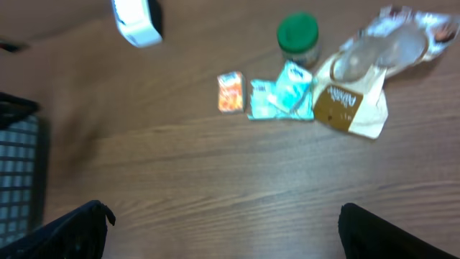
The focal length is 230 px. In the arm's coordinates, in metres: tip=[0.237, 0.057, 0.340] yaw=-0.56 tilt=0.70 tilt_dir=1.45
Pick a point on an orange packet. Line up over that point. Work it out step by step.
Orange packet: pixel (232, 91)
Spot straight below the gripper: (294, 183)
Gap right in the image ≈ -0.109 m
Gap up in the image ≈ 0.178 m
Image right, in the arm's axes = (cos(yaw), sin(yaw)) = (cos(-0.56), sin(-0.56)) = (0.847, -0.531)
Image up, in the arm's axes = (-sin(yaw), cos(yaw)) = (0.531, 0.847)
Move = gap right · image right + gap up · image up = -0.109 · (0.847, -0.531) + 0.178 · (0.531, 0.847) = (0.002, 0.209) m
Target = tip + move = (0.237, 0.057) + (0.002, 0.209) = (0.239, 0.266) m
Distance to move = √(0.002² + 0.209²) = 0.209 m
Lined up before the move (within 0.02 m)? 0.209 ≥ 0.02, so no
